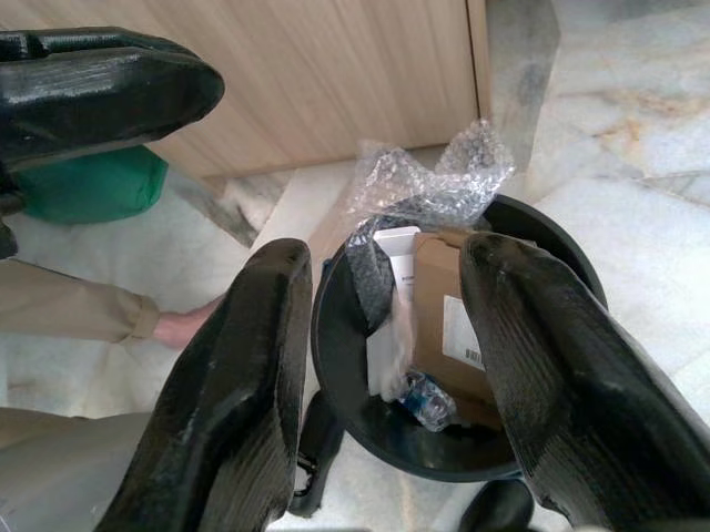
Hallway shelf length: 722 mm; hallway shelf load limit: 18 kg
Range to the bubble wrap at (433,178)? 44.0 centimeters
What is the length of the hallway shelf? The hallway shelf is 722 mm long.
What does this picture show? A black round bin holding a cardboard box, bubble wrap and other packaging stands on a pale marble-look floor, seen between the black fingers of a gripper, with a person's bare ankle at the left.
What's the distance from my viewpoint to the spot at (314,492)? 59.9 centimeters
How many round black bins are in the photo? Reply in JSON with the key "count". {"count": 1}
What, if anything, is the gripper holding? Nothing
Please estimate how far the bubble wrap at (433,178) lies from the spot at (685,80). 54.0 centimeters
